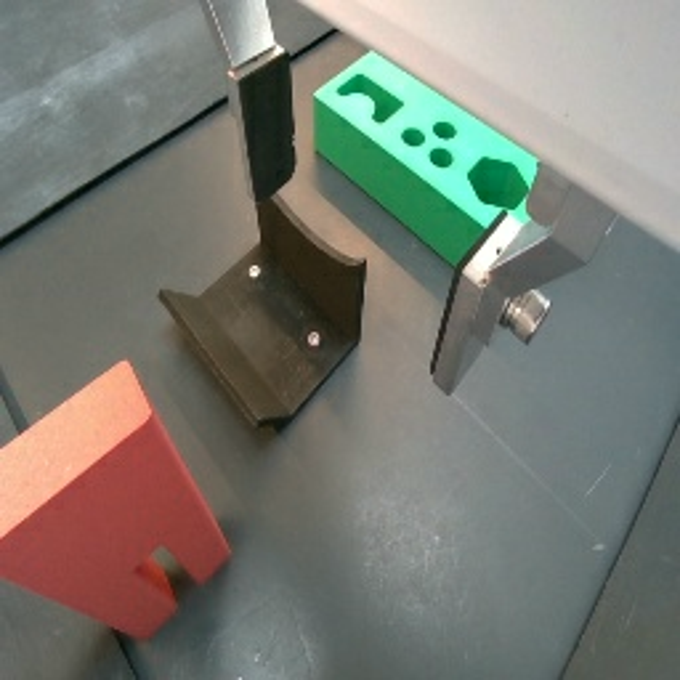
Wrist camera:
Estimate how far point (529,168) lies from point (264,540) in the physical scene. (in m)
Around 0.319 m.
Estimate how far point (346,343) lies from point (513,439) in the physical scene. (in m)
Around 0.138 m.
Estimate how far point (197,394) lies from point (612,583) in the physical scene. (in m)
Around 0.299 m.
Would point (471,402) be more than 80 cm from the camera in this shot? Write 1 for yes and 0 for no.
0
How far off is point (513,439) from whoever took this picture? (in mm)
Its depth is about 308 mm.
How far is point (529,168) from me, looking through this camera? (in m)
It's about 0.364 m away.
